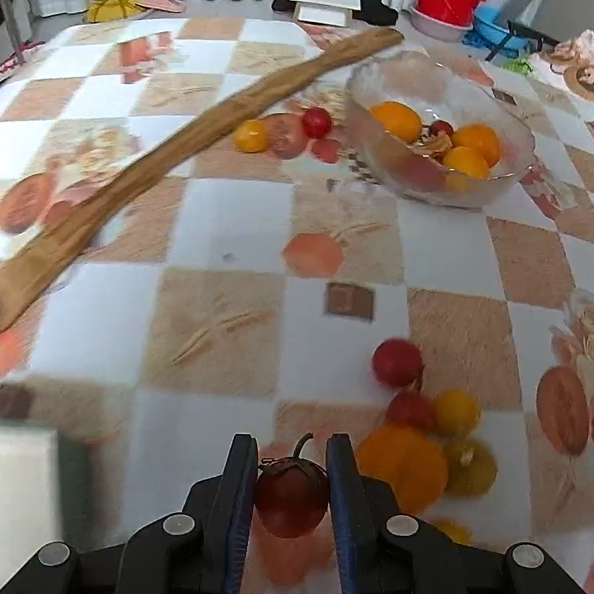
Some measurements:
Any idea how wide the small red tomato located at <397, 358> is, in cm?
2.2 cm

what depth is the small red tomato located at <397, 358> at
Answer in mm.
176 mm

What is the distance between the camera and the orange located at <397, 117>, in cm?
22.8 cm

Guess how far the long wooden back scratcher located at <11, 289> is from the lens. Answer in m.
0.185 m

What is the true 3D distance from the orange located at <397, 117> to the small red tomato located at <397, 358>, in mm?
159 mm

